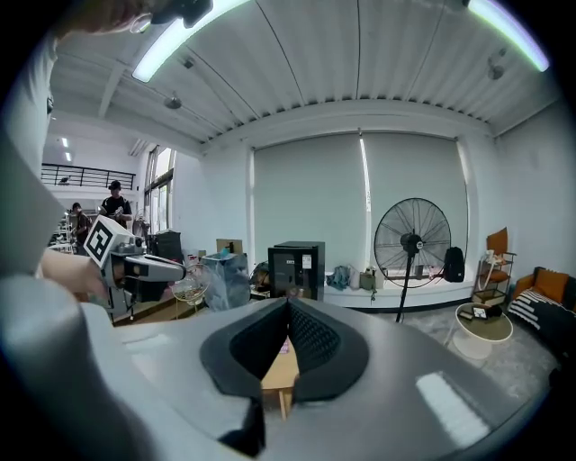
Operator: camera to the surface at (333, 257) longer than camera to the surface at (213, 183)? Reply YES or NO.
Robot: NO
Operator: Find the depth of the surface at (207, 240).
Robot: Roughly 2.33m from the viewpoint.
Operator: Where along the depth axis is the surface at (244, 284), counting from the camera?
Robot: Approximately 1.90m.
